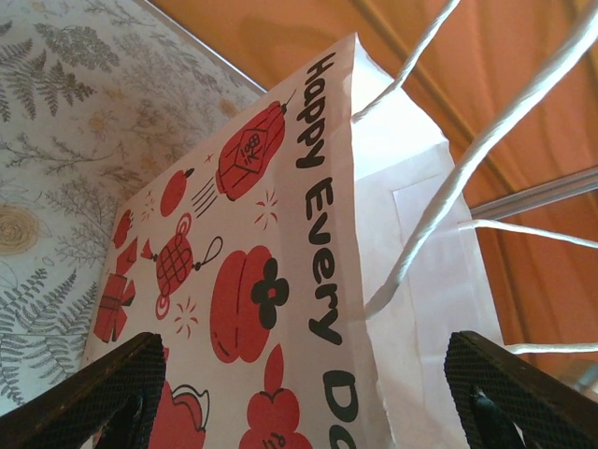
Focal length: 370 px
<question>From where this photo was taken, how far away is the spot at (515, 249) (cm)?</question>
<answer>83.3 centimeters.</answer>
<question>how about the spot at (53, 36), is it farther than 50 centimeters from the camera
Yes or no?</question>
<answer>No.</answer>
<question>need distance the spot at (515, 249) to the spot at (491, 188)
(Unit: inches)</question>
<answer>5.9 inches.</answer>
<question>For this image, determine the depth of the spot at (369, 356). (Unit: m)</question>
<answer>0.110 meters.</answer>
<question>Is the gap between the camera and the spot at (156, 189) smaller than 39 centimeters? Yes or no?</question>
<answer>Yes.</answer>
